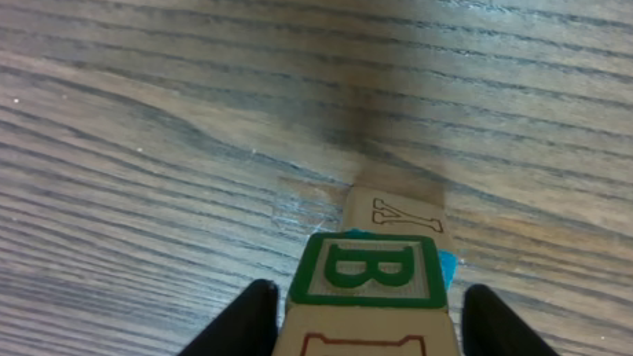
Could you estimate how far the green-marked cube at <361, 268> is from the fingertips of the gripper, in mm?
12 mm
